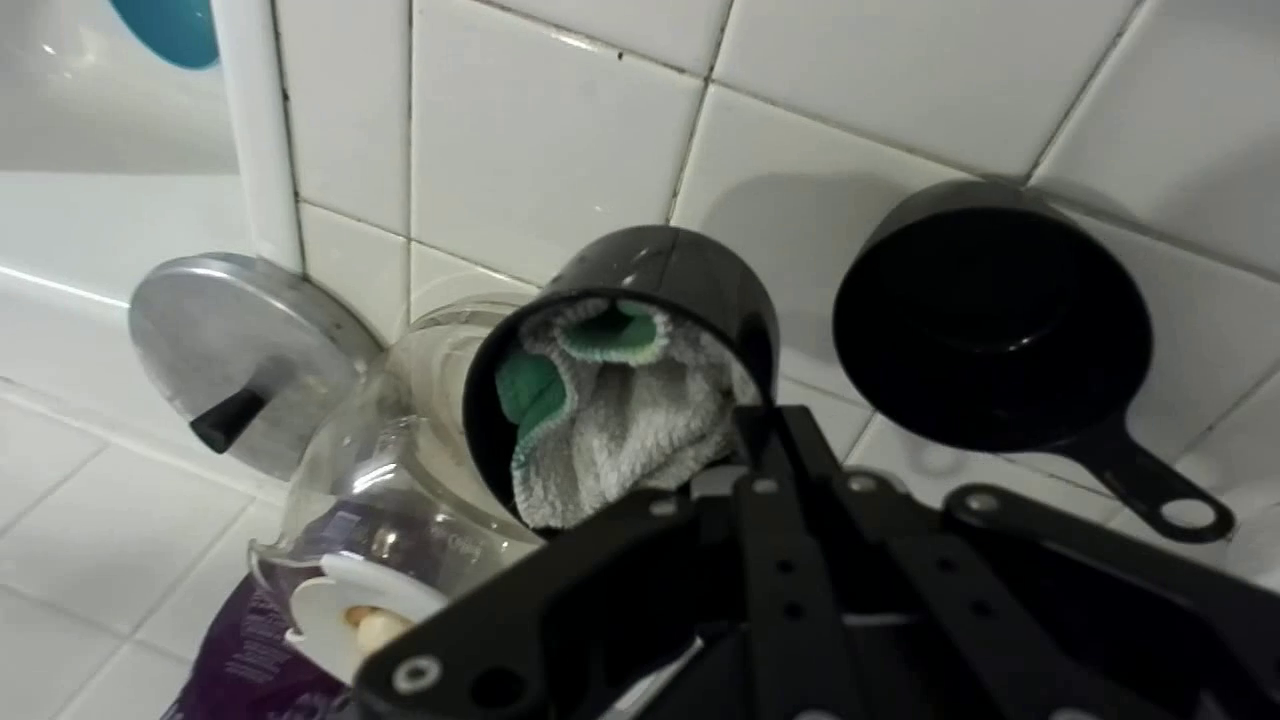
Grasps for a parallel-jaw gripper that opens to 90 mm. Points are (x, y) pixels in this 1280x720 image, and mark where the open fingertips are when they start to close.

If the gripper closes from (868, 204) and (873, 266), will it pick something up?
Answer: No

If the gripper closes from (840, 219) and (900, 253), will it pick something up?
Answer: Yes

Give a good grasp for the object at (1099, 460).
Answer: [[1038, 265], [1179, 317]]

